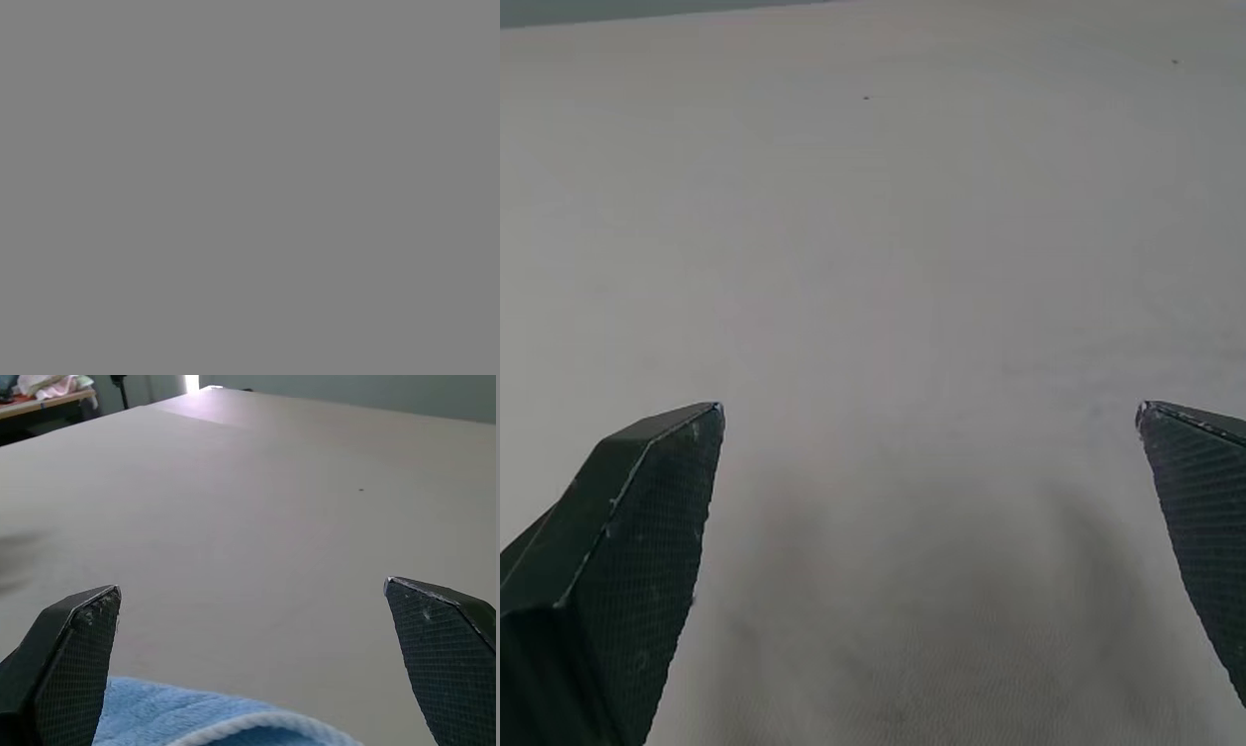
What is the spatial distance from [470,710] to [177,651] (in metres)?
0.178

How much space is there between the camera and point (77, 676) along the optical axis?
7.0 centimetres

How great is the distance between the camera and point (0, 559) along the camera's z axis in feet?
1.071

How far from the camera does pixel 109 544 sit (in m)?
0.334

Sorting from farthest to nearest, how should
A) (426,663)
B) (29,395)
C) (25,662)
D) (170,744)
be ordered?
(29,395) → (170,744) → (426,663) → (25,662)

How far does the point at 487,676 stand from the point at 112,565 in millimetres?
282

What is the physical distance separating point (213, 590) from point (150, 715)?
0.110m

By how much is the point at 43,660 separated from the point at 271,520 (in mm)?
300

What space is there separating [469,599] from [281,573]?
0.207 meters

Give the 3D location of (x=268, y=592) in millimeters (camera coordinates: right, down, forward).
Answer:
(14, 22, 268)

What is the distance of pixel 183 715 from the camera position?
0.586ft

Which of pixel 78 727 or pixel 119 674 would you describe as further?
pixel 119 674

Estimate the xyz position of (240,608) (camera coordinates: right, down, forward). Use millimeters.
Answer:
(-5, 31, 257)

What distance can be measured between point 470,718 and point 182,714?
136 millimetres

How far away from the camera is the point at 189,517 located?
14.40 inches

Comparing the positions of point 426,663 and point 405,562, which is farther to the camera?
point 405,562

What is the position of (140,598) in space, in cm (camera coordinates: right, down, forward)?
(-7.6, 2.7, 27.1)

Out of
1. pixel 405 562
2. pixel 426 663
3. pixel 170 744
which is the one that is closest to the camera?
pixel 426 663

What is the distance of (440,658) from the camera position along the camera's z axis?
81 mm

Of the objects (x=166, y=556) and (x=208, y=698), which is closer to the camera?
(x=208, y=698)

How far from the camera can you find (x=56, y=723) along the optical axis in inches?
2.40

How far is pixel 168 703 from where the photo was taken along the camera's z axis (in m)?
0.185

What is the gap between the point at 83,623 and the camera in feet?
0.241
